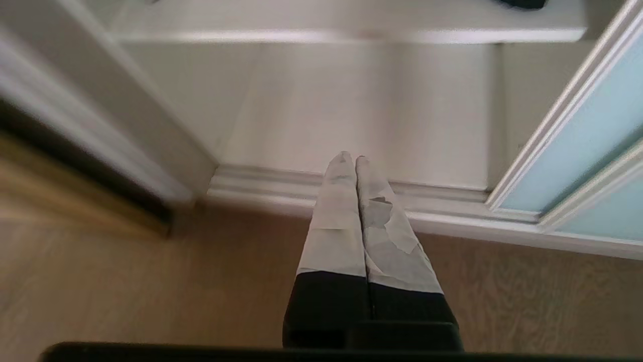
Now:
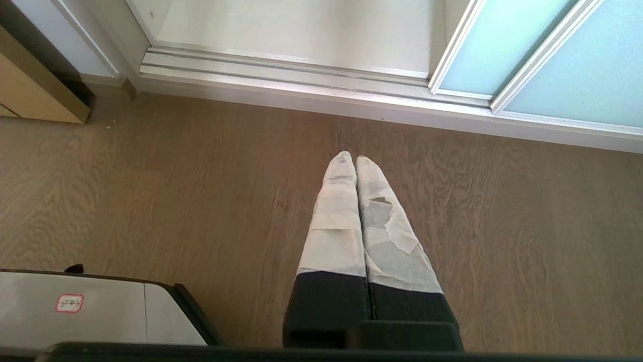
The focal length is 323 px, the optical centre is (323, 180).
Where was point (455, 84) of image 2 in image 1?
[517, 204]
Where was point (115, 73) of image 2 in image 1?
[187, 197]
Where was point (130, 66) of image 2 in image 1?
[199, 190]
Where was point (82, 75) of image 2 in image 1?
[162, 200]
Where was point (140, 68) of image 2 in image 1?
[208, 191]
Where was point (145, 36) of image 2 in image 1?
[211, 162]
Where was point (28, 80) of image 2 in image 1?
[120, 220]
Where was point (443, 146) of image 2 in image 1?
[507, 265]
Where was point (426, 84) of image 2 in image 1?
[484, 199]
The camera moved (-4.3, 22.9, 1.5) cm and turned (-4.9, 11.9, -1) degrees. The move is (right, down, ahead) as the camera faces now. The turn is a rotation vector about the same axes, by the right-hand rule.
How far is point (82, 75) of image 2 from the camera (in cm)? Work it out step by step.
Same point in image 1: (162, 200)
Lens distortion: small
With the camera's turn undone = (162, 200) rotated by (4.9, -11.9, 1) degrees = (67, 169)
Parallax in y = 169 − 75 = 94 px
Pixels from centre = 169 − 180 = -11 px
Depth = (focal length × move down − pixels from centre × move ahead) / parallax = (323 × 22.9 − (-11) × 1.5) / 94 = (7396.7 − (-16.5)) / 94 = 7413.2 / 94 = 78.9 cm
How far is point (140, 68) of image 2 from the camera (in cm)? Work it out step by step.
Same point in image 1: (208, 191)
Lens distortion: small
With the camera's turn undone = (208, 191) rotated by (4.9, -11.9, 1) degrees = (125, 160)
Parallax in y = 160 − 68 = 92 px
Pixels from centre = 160 − 180 = -20 px
Depth = (focal length × move down − pixels from centre × move ahead) / parallax = (323 × 22.9 − (-20) × 1.5) / 92 = (7396.7 − (-30)) / 92 = 7426.7 / 92 = 80.7 cm
